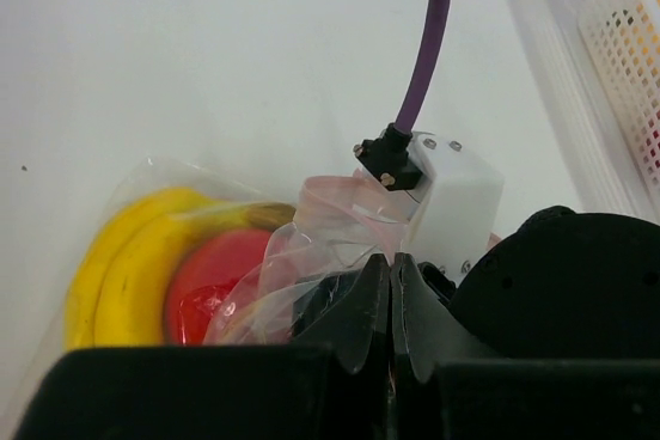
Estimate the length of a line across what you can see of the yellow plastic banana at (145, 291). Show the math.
True span ≈ 10.4 cm
Opposite edges: (95, 340), (237, 205)
Span in the image = sqrt((237 - 95)^2 + (340 - 205)^2) = 196 px
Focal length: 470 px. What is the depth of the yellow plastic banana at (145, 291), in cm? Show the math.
Distance = focal length * true span / span in the image = 470 * 10.4 / 196 = 24.9 cm
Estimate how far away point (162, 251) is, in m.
0.26
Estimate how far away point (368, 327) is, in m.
0.09
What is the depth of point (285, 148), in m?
0.34
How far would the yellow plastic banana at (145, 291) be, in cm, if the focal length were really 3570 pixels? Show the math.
Distance = focal length * true span / span in the image = 3570 * 10.4 / 196 = 189.4 cm
